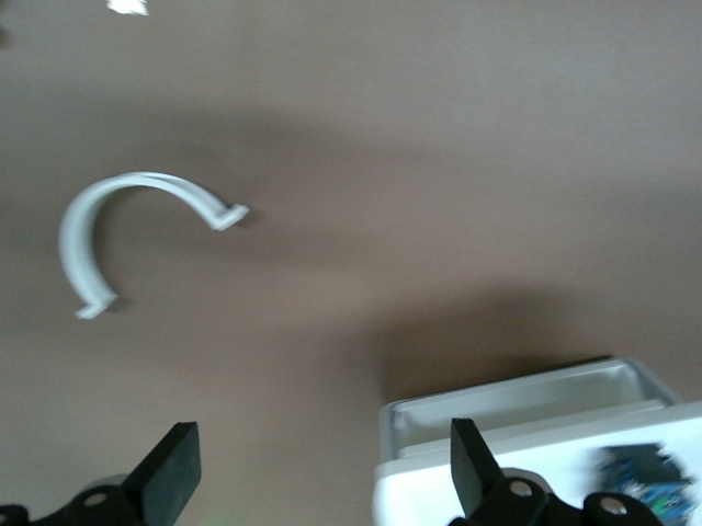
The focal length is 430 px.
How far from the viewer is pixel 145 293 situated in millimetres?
435

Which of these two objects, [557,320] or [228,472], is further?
[228,472]

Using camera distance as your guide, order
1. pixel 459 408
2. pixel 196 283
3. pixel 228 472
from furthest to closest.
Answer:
1. pixel 228 472
2. pixel 459 408
3. pixel 196 283

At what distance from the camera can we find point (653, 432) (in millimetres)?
337

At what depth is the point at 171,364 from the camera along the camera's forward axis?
47.0cm

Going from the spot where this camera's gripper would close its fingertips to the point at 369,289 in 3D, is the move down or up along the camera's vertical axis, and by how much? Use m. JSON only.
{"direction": "up", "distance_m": 0.040}

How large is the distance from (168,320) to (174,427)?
333 millimetres

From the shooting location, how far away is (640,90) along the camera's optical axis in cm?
36.4

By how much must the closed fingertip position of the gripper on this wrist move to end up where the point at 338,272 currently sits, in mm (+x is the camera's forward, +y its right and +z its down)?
(264, -6, -58)

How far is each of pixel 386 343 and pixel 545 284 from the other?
0.579ft

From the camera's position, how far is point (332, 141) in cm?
37.9

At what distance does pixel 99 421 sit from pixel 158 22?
438 mm

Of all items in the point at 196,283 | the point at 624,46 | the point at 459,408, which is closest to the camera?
the point at 624,46

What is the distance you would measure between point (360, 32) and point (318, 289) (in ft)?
0.778

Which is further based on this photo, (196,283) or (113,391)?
(113,391)

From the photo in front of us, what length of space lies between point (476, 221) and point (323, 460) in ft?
1.137

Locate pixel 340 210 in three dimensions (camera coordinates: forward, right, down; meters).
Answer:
(0.404, -0.013, -0.054)

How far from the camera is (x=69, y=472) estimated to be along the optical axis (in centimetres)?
53.1

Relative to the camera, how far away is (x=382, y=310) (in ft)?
1.462

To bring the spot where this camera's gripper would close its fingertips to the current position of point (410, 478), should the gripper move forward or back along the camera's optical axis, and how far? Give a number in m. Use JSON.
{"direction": "forward", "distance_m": 0.081}

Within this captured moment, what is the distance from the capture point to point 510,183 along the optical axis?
0.395m

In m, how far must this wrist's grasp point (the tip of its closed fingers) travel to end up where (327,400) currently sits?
0.340

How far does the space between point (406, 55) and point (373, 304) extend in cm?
23.4

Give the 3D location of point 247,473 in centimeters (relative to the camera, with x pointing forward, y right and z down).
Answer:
(53.5, -13.6, 26.1)

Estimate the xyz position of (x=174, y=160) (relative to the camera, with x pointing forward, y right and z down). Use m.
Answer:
(0.384, -0.163, -0.097)

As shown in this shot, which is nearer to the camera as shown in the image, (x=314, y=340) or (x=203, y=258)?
(x=203, y=258)

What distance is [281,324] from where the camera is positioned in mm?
451
